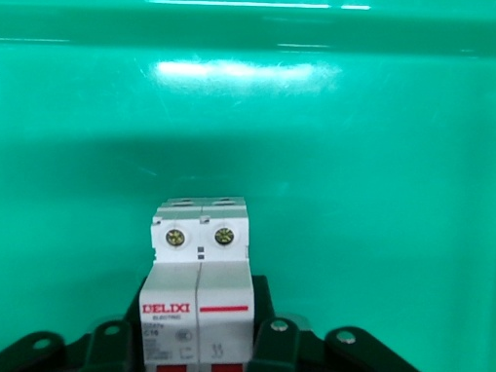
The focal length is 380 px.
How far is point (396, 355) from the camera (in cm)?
10.1
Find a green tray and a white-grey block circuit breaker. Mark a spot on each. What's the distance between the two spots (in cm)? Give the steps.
Green tray: at (366, 108), depth ≈ 17.4 cm
White-grey block circuit breaker: at (198, 306), depth ≈ 11.6 cm
Offset in the image plane ≈ 10.1 cm
Depth offset = 17.4 - 11.6 = 5.8 cm
Distance = √(offset in the image plane² + depth offset²) = √(10.1² + 5.8²) = 11.6 cm
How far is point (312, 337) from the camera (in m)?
0.119
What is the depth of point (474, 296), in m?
0.188
